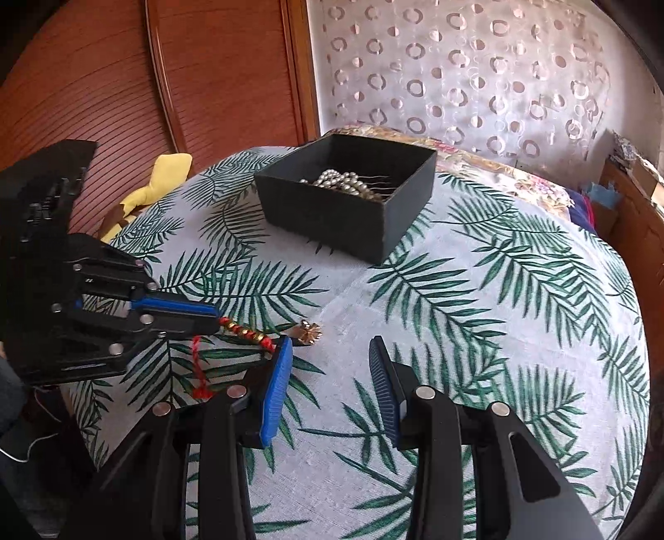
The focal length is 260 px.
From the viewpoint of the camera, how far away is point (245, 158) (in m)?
0.419

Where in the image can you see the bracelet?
(245, 331)

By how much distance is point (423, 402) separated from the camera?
0.238 feet

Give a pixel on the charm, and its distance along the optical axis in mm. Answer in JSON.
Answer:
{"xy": [309, 332], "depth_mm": 158}

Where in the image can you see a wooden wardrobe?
(125,83)

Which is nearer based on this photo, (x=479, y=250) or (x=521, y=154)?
(x=479, y=250)

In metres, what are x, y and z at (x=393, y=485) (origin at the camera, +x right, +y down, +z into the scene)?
(0.031, 0.103, 0.095)

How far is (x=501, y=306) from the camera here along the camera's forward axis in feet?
0.516

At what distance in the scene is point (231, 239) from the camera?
243 mm

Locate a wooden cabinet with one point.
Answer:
[639, 224]

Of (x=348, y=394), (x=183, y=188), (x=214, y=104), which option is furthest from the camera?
(x=214, y=104)

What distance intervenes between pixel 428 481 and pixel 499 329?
0.139 metres

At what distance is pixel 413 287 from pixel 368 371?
7.1cm

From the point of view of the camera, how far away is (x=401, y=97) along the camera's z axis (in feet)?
5.254

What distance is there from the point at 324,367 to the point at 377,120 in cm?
225.4

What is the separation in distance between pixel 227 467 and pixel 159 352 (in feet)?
0.514

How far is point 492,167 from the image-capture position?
98.5 centimetres

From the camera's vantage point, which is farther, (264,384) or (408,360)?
(408,360)

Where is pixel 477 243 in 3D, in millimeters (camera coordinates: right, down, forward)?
(134, -33, 205)

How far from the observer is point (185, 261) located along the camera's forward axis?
9.01 inches

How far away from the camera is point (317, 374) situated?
14.3 centimetres
